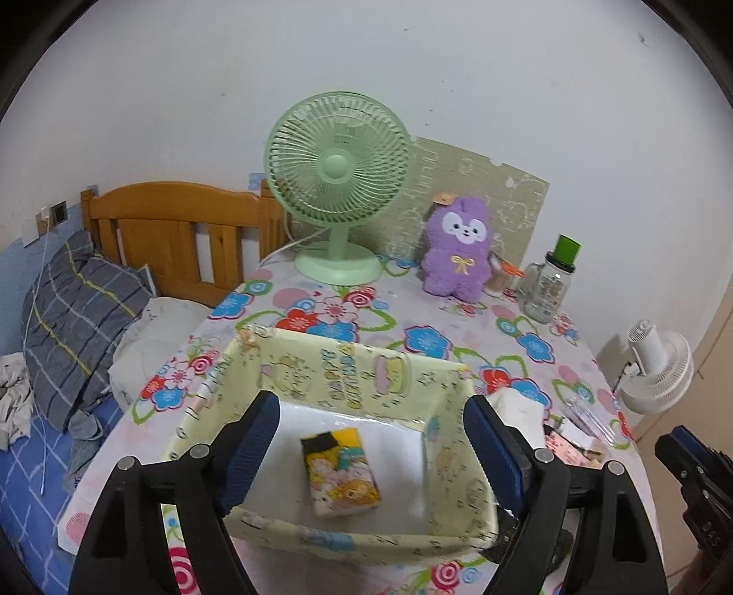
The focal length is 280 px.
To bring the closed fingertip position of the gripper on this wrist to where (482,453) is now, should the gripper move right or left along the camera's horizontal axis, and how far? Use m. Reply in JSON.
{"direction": "right", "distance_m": 0.042}

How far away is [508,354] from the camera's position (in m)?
0.42

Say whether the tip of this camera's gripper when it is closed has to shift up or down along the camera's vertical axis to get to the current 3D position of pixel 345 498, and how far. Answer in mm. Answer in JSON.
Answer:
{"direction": "down", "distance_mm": 99}

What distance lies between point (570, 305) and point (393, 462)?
27.20 inches

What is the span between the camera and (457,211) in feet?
1.68

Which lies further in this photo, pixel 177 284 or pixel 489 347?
pixel 177 284

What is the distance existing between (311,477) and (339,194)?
0.35 meters

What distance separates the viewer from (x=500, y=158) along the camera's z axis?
1.579ft

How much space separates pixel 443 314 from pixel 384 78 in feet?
1.63

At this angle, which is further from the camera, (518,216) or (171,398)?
(518,216)

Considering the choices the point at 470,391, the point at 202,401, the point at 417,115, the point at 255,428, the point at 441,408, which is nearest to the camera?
the point at 255,428

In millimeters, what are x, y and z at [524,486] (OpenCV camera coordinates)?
(44, 48, 61)

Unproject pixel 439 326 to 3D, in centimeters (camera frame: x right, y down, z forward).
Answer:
(11.3, 1.0, 44.6)

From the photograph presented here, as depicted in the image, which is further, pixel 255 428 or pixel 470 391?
pixel 470 391

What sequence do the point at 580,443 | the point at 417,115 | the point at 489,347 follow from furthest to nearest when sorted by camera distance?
the point at 417,115 > the point at 489,347 > the point at 580,443

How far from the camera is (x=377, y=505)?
0.20 metres

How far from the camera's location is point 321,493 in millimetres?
180

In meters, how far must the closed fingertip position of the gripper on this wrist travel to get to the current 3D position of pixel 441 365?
0.12

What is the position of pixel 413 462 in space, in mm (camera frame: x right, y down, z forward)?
(42, 134, 238)

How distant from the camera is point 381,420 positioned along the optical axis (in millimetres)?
266

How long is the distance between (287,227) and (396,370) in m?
0.51

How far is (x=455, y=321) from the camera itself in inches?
18.36

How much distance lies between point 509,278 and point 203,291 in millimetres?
821

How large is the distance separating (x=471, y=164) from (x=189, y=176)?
0.70m

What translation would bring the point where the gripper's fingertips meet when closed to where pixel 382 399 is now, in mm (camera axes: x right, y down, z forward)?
(12, 38, 117)

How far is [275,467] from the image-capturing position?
21.3 centimetres

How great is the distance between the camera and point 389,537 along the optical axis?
11.1cm
